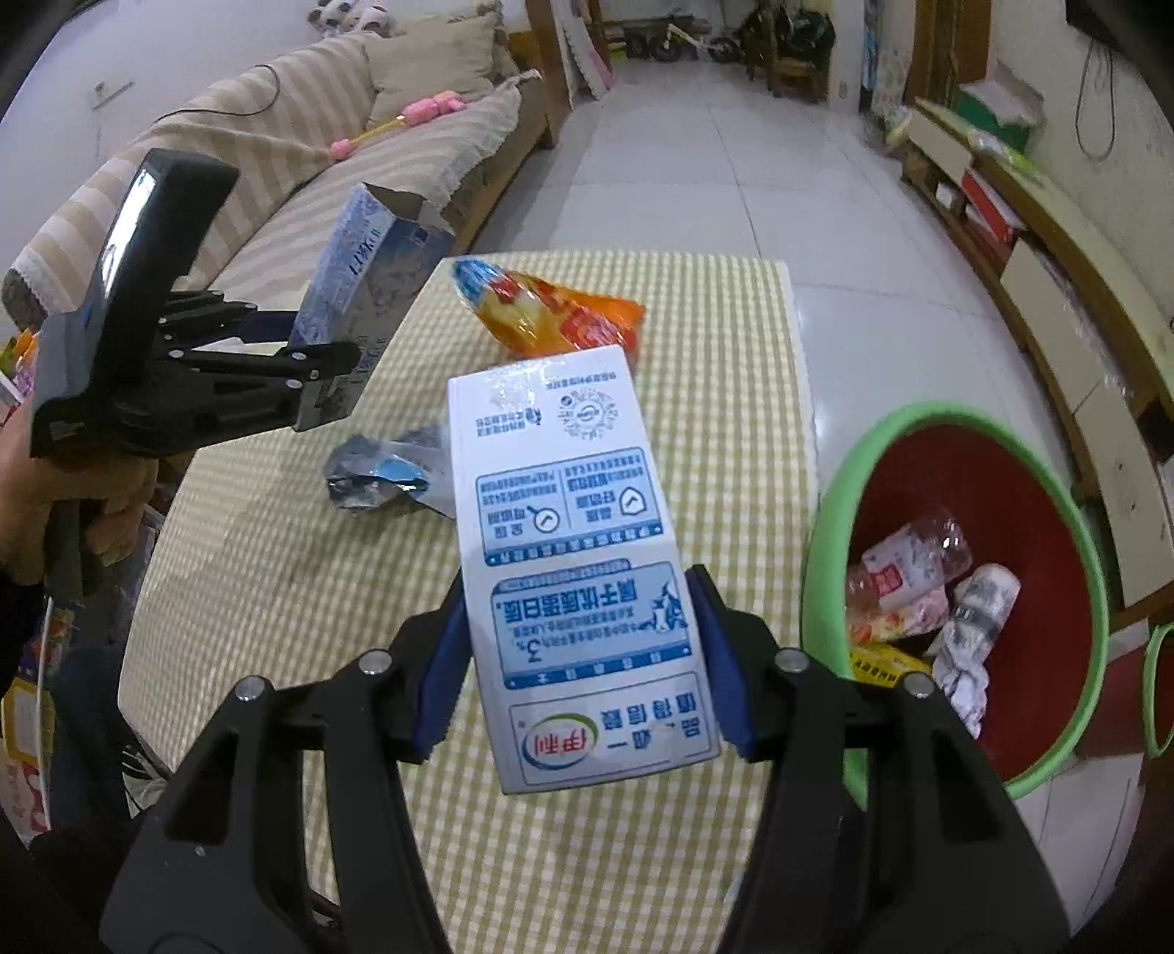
How wide do my fingers need to spread to hold the white-and-blue milk carton located at <577, 594> in millimeters?
=> Around 49 millimeters.
